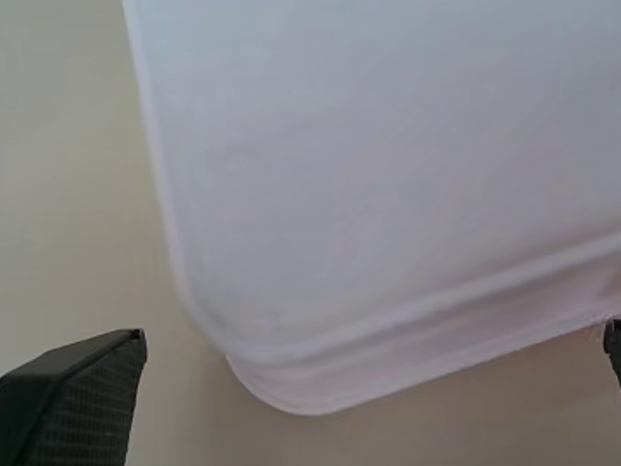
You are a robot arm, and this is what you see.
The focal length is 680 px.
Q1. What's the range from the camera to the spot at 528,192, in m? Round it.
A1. 0.10m

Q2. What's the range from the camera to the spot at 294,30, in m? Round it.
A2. 0.12m

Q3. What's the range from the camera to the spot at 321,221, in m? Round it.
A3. 0.10m

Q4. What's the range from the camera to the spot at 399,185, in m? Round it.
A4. 0.10m

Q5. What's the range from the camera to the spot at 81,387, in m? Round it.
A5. 0.08m

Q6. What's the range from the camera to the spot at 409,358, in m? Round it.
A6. 0.10m

